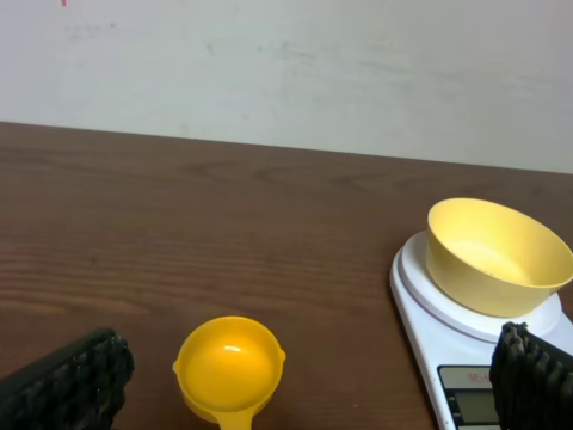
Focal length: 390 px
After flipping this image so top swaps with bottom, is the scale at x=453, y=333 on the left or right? Right
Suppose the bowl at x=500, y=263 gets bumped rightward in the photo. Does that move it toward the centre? No
